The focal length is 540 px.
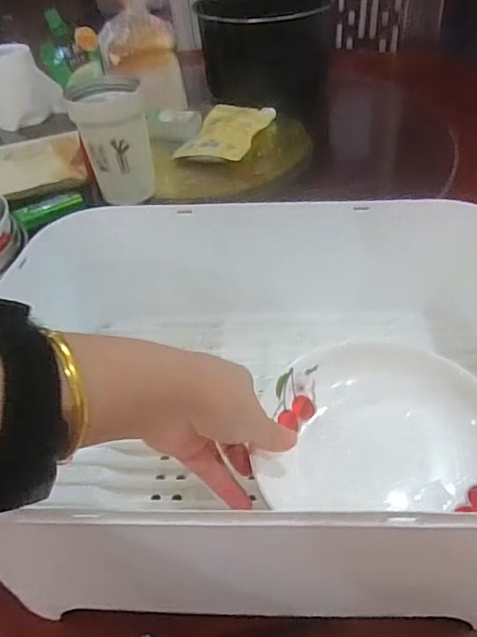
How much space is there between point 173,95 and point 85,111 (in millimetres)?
328

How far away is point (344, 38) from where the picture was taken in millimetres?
1357

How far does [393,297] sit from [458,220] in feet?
0.340

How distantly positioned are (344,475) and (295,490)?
0.038 meters

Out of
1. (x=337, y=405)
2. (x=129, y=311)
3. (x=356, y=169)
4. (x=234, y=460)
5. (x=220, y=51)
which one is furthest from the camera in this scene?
(x=356, y=169)

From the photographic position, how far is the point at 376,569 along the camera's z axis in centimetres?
32.7

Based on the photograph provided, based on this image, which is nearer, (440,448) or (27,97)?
(440,448)

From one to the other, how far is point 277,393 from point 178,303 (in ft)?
0.645

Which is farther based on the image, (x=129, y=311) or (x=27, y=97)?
(x=27, y=97)

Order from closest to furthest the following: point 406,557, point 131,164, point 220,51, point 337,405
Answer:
point 406,557 < point 337,405 < point 131,164 < point 220,51

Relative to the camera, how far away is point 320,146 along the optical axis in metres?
1.031

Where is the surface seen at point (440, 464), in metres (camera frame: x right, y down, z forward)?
(0.142, 0.103, 0.365)

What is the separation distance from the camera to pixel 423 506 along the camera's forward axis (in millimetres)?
353

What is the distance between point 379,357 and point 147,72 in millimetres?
699

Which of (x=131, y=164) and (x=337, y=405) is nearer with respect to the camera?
(x=337, y=405)

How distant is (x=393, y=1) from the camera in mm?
1282

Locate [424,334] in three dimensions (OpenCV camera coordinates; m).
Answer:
(0.173, 0.015, 0.489)

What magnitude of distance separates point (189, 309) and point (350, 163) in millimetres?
624

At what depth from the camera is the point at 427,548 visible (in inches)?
12.81

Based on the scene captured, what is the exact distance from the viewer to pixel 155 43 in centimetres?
88.1

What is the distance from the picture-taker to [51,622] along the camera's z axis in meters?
0.359

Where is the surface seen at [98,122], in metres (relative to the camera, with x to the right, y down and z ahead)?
(-0.158, -0.222, 0.642)

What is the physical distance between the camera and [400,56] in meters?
1.324
